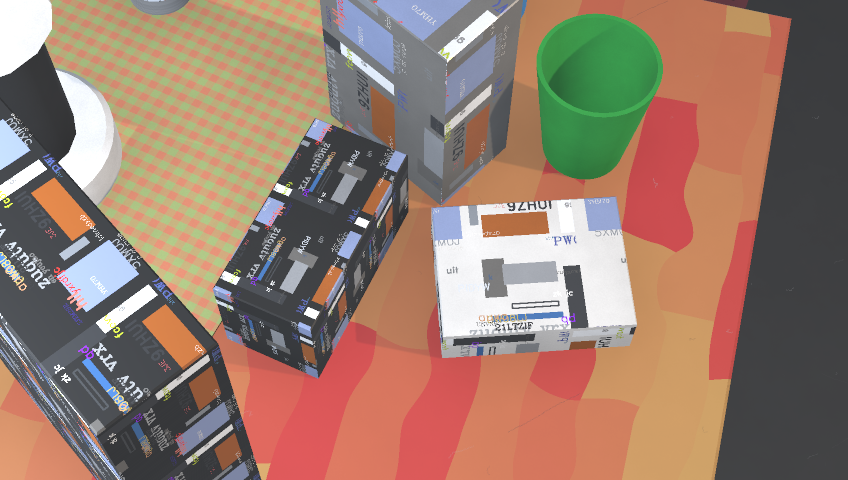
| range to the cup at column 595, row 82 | 862 millimeters |
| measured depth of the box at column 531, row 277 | 795 millimeters |
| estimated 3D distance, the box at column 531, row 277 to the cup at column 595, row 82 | 148 millimeters |
